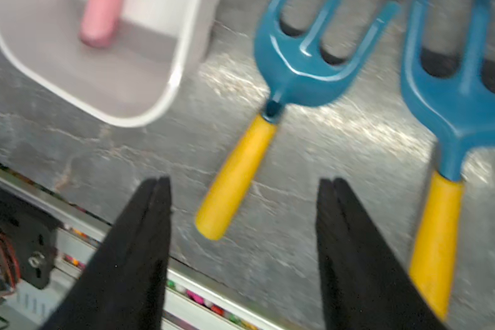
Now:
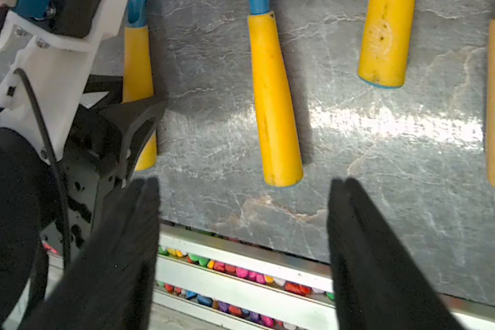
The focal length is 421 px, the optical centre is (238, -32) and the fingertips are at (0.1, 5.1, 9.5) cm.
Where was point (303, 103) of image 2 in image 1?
[457, 259]
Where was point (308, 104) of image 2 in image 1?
[463, 262]
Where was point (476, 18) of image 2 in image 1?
out of view
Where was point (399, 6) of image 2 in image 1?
out of view
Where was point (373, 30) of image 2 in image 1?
out of view
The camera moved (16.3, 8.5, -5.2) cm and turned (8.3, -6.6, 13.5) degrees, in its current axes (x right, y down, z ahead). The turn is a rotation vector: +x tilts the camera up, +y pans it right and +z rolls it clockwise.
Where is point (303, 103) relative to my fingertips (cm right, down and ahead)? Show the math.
Match in image 1: (457, 259)
Lens distortion: small
With the camera's turn undone = (457, 259) rotated by (-8.3, 6.6, -13.5) degrees = (640, 310)
Disparity in x = 640 - 303 = 337 px
Pixels from centre = 640 - 238 = 402 px
Depth = (focal length × move right - pixels from centre × move ahead) / disparity = (421 × 16.3 - 402 × (-5.2)) / 337 = (6862.3 - (-2090.4)) / 337 = 8952.7 / 337 = 26.6 cm
Right of the camera ≈ 4.1 cm
Down from the camera ≈ 8.0 cm
Offset = (right, down, depth) - fingertips = (4.1, 8.0, 26.6) - (0.1, 5.1, 9.5) = (4.0, 2.9, 17.1) cm
Between the fingers? no
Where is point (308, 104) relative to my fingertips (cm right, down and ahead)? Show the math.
Match in image 1: (463, 262)
Lens distortion: small
With the camera's turn undone = (463, 262) rotated by (-8.3, 6.6, -13.5) degrees = (649, 312)
Disparity in x = 649 - 308 = 341 px
Pixels from centre = 649 - 238 = 411 px
Depth = (focal length × move right - pixels from centre × move ahead) / disparity = (421 × 16.3 - 411 × (-5.2)) / 341 = (6862.3 - (-2137.2)) / 341 = 8999.5 / 341 = 26.4 cm
Right of the camera ≈ 4.4 cm
Down from the camera ≈ 8.0 cm
Offset = (right, down, depth) - fingertips = (4.4, 8.0, 26.4) - (0.1, 5.1, 9.5) = (4.3, 2.9, 16.9) cm
Between the fingers? no
